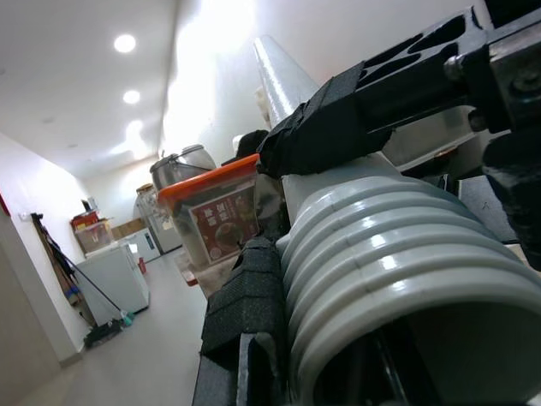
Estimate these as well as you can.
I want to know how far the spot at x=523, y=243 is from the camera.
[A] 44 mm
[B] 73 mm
[B] 73 mm

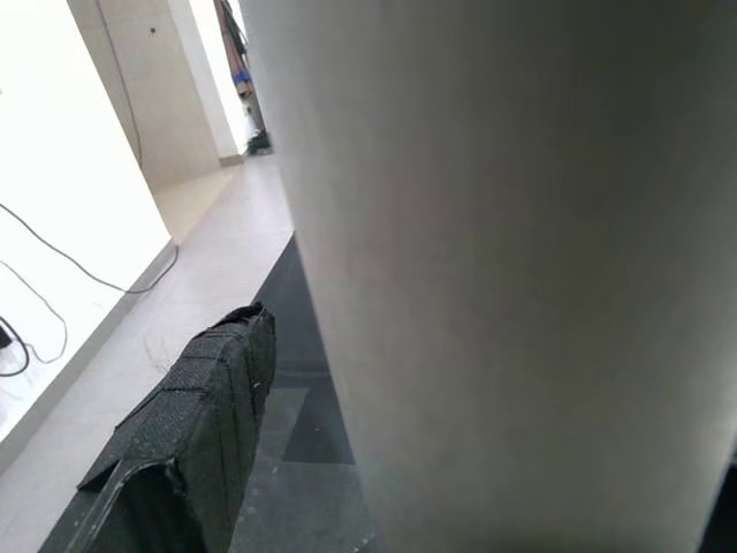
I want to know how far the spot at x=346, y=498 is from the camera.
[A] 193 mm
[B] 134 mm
[A] 193 mm

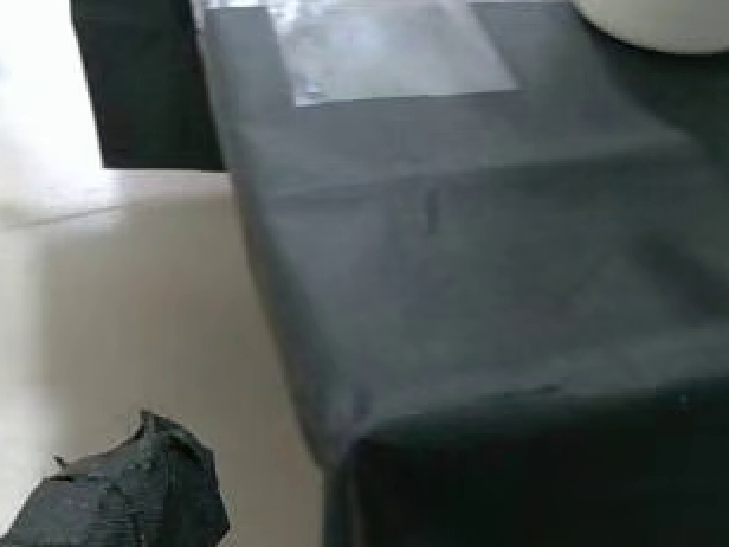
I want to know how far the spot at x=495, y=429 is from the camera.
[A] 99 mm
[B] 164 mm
[B] 164 mm

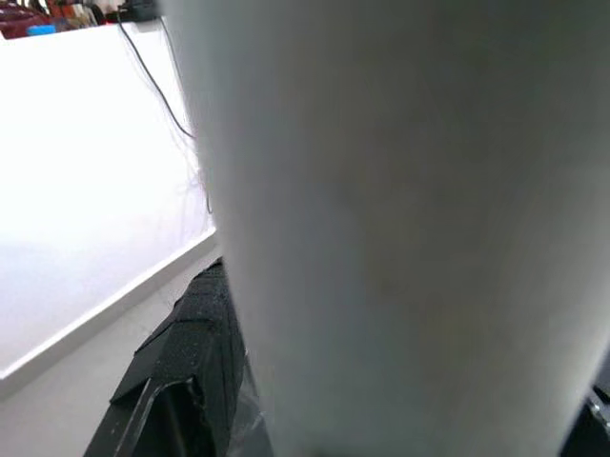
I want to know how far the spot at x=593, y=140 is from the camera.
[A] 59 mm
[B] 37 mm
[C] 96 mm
[B] 37 mm

